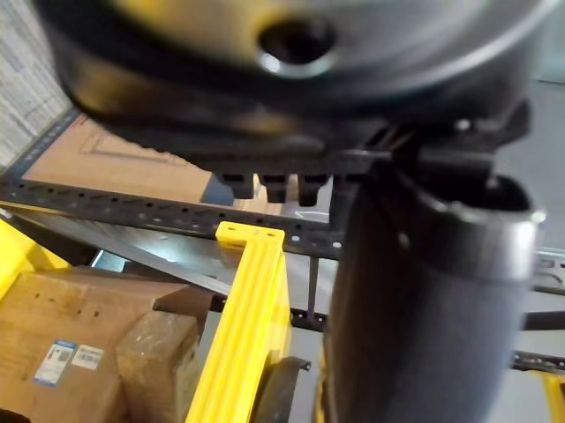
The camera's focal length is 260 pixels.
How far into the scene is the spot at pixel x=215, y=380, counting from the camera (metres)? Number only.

0.27

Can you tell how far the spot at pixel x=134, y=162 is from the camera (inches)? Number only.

24

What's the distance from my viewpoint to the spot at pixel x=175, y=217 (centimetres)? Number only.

38

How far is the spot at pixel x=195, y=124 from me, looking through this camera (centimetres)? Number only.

5

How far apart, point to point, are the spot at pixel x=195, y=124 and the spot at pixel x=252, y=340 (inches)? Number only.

11

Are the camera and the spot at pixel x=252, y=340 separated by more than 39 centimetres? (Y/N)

N

